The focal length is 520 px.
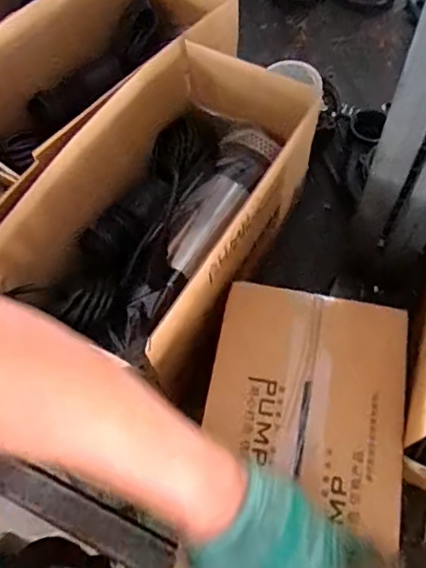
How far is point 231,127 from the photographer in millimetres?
641

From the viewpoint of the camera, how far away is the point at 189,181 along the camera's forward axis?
0.63 metres

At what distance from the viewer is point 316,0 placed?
90.0 cm

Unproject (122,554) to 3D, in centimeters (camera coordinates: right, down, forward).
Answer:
(-9.0, 27.2, 58.9)

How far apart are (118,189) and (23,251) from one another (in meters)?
0.14

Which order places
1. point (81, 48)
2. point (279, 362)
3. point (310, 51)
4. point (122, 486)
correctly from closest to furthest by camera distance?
point (122, 486)
point (279, 362)
point (81, 48)
point (310, 51)

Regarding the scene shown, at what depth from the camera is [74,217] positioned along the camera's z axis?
591mm

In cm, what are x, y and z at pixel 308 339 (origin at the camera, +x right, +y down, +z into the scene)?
(9.5, 5.3, 52.0)

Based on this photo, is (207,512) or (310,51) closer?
(207,512)

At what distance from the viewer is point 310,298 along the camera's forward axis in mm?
531

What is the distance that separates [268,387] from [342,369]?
0.07m

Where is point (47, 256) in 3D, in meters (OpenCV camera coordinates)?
(-0.177, -0.033, 0.581)

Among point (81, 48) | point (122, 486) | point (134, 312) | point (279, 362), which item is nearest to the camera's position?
point (122, 486)

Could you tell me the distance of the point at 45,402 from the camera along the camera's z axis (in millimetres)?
369

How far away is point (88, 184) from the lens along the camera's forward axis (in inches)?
23.19

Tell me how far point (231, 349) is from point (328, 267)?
0.729 feet

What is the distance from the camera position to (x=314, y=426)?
493 millimetres

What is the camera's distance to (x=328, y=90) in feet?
2.42

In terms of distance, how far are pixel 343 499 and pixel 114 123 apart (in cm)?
44.3

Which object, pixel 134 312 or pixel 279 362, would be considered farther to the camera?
pixel 134 312

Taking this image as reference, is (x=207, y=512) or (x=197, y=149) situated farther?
(x=197, y=149)

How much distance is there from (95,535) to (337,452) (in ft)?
0.95

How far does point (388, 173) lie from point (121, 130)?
0.31 metres
